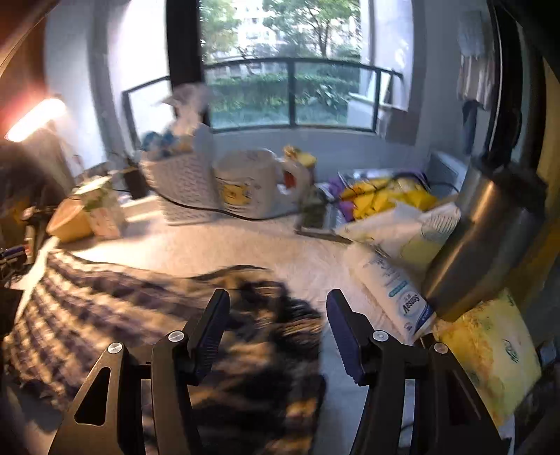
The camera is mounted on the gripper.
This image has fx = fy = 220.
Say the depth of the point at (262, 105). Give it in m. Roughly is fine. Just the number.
1.62
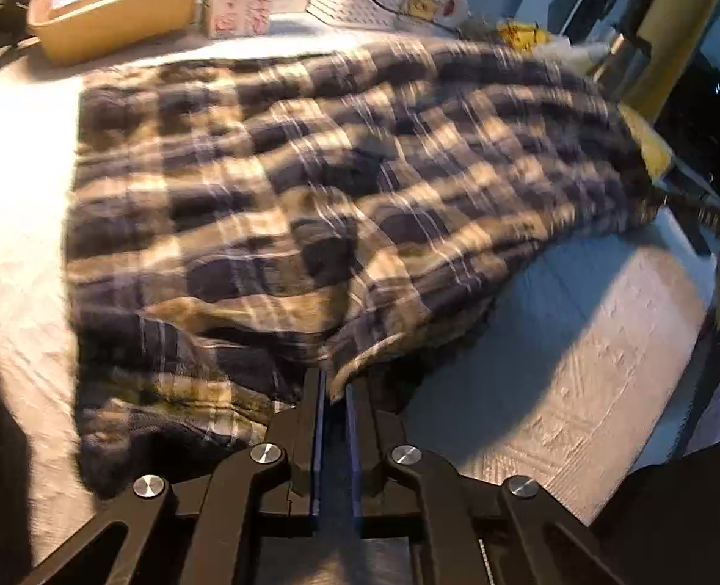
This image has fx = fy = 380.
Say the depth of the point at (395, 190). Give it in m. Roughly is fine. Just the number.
0.18
